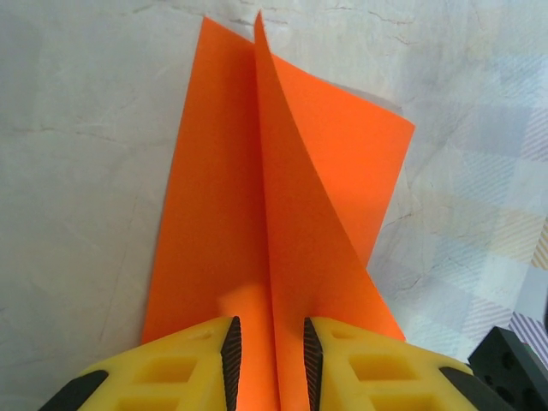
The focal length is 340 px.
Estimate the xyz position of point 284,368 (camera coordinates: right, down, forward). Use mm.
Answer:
(5, 53, 109)

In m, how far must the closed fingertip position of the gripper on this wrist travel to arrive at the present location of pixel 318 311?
0.015

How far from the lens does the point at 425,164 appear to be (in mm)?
165

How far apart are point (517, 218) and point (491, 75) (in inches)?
9.07

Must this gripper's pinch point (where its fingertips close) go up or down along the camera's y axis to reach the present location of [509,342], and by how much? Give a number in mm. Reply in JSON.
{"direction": "down", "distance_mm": 21}

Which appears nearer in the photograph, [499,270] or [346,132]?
[346,132]

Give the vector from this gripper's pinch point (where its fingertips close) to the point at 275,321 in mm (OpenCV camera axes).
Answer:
(1, 1, 12)

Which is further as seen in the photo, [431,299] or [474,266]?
[474,266]

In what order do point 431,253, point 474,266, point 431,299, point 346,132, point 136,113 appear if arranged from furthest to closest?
point 474,266 → point 431,299 → point 431,253 → point 346,132 → point 136,113

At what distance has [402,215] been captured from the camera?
0.163 meters

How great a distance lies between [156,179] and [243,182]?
0.88 inches

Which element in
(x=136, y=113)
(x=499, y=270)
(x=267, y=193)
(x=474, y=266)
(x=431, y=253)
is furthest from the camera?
(x=499, y=270)

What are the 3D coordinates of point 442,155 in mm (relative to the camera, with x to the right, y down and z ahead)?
(91, -27, 176)

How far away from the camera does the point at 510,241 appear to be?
362 mm

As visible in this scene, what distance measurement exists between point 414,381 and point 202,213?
0.184ft

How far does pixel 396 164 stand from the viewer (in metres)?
0.144

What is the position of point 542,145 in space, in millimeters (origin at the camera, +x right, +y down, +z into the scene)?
(281, -63, 341)

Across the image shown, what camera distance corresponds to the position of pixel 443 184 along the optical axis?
0.616 feet

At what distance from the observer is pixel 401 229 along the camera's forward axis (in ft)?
0.545

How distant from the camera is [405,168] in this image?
15.1 cm

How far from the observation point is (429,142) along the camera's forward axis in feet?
0.530

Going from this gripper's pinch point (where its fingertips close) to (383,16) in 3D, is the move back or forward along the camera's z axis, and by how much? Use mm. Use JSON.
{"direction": "forward", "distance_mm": 19}

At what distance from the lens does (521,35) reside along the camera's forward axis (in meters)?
0.210

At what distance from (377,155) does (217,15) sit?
3.23 inches

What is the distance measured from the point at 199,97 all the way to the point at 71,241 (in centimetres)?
4.0

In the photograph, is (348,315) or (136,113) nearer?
(136,113)

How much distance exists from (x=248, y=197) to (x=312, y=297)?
34 millimetres
